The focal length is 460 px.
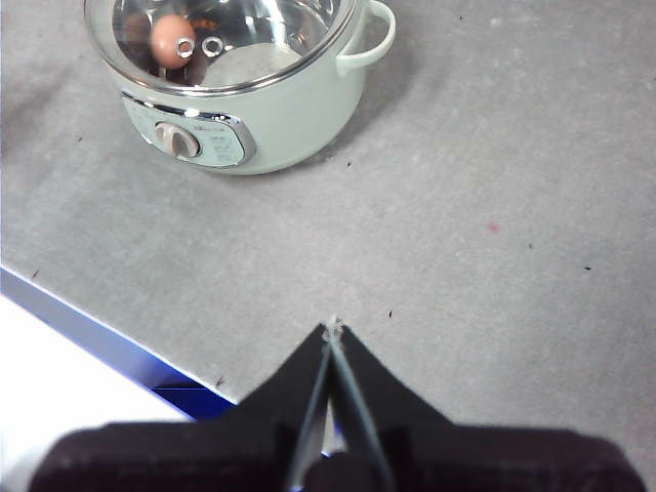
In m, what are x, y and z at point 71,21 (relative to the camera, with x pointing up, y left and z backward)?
(0.279, 0.330, -0.577)

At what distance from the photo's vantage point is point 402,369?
39.8 centimetres

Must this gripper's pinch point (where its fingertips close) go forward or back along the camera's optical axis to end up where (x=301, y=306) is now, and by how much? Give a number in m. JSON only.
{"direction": "forward", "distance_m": 0.290}

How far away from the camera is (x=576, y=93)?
19.46 inches

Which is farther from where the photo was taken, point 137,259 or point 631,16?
point 631,16

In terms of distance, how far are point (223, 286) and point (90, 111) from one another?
0.269m

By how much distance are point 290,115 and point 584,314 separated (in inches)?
12.14

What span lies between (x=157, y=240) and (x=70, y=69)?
260 mm

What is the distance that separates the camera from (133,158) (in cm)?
49.5

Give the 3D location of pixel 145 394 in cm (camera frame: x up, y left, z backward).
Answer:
(-13.0, 16.6, -40.3)

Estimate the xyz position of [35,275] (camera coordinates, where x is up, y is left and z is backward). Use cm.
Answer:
(-3.0, 29.1, -44.8)

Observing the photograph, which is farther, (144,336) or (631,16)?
(631,16)

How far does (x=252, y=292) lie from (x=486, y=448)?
38.9cm

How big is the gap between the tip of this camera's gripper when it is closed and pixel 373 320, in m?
0.287

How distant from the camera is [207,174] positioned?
0.483 metres

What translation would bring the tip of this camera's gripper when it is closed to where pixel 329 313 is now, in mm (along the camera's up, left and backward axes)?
(-37, 6, -287)

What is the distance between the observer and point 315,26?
47.7cm

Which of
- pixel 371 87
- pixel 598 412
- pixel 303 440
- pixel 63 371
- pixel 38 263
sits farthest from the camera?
pixel 371 87

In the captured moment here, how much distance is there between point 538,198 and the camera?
0.451m

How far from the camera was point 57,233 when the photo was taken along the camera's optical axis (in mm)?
465

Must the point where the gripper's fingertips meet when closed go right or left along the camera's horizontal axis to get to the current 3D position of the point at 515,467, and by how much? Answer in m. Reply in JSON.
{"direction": "right", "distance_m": 0.021}

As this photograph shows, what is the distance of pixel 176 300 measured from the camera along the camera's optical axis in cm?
43.2

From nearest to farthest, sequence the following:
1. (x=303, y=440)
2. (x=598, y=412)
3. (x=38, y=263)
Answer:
(x=303, y=440)
(x=598, y=412)
(x=38, y=263)

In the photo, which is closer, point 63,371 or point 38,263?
point 63,371

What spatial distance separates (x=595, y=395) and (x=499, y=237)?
0.154 metres

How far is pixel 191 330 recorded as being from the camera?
1.381ft

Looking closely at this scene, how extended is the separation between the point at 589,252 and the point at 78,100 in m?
0.562
